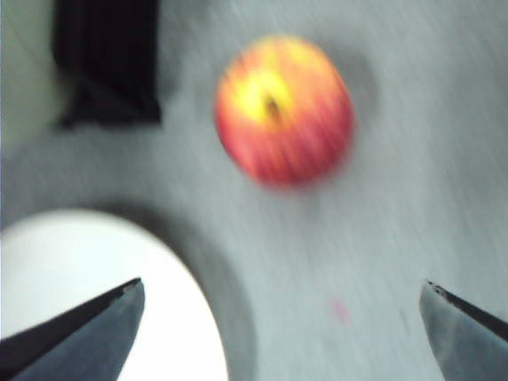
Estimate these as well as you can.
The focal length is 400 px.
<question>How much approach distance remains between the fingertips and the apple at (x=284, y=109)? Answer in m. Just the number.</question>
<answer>0.084</answer>
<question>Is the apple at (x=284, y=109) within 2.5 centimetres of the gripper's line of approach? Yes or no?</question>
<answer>No.</answer>
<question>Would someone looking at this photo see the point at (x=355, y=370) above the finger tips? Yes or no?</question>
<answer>No.</answer>
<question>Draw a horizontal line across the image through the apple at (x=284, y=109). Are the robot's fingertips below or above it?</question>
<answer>Below.</answer>
